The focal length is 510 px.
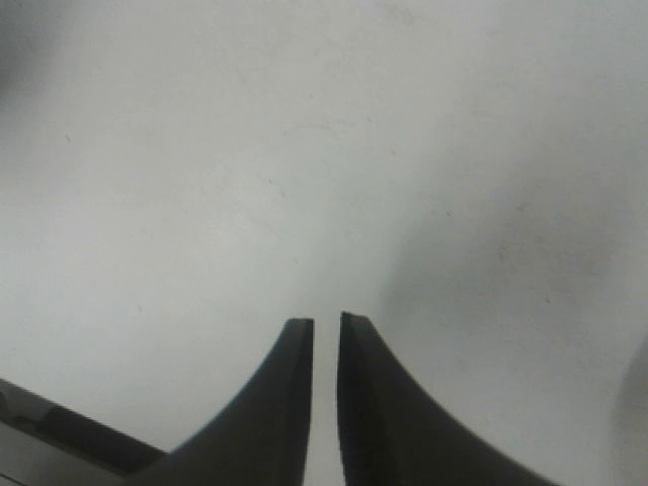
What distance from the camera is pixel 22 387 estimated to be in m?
0.240

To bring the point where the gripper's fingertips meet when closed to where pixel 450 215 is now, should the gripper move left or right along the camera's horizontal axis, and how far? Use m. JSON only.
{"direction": "right", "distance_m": 0.056}

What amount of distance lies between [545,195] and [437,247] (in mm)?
52

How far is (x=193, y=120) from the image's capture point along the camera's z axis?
0.232m

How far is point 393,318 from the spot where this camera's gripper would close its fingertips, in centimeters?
11.4

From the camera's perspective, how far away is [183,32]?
23.1 cm

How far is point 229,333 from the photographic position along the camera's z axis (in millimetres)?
234

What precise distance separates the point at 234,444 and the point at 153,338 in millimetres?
182

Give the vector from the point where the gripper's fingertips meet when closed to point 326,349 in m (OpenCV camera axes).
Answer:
(0.001, 0.027, 0.111)

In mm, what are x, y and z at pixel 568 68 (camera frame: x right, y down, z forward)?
(106, -67, 221)

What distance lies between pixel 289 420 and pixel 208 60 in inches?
7.59

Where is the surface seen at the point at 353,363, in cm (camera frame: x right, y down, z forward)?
(0.5, 2.6, 9.4)

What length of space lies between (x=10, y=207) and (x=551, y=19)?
25.9cm

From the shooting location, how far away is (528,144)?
0.223 m

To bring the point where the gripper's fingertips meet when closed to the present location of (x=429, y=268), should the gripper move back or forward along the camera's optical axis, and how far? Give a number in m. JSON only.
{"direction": "forward", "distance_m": 0.107}

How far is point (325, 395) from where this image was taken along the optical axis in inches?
9.15

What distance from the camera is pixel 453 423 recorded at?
75mm

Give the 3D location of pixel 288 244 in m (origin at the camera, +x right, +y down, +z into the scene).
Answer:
(-0.017, 0.010, 0.231)

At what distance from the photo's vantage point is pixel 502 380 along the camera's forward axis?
227mm

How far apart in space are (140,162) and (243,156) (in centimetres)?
4.8

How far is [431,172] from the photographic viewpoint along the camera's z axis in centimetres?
22.6

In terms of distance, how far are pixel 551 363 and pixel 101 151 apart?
0.225 meters
